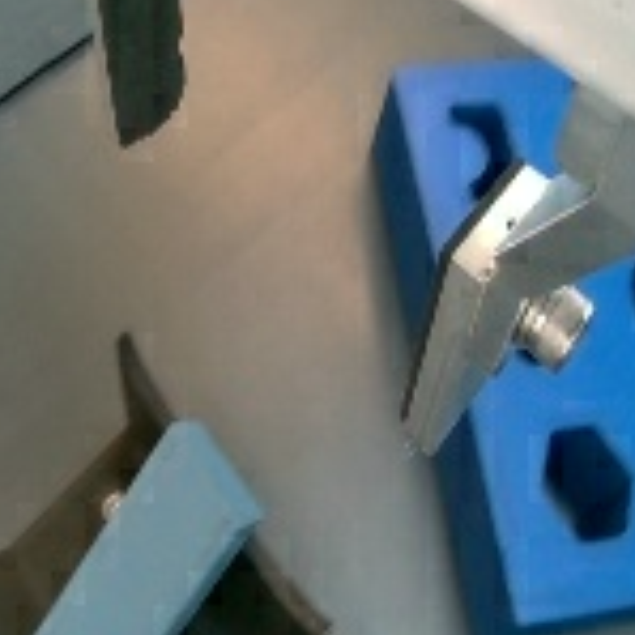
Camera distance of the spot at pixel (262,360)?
About 357 millimetres
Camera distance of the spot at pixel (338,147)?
About 421 millimetres
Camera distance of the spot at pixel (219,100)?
About 419 millimetres
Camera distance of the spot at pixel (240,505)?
About 244 millimetres
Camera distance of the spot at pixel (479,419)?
About 309 millimetres
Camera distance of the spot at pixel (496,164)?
About 389 millimetres
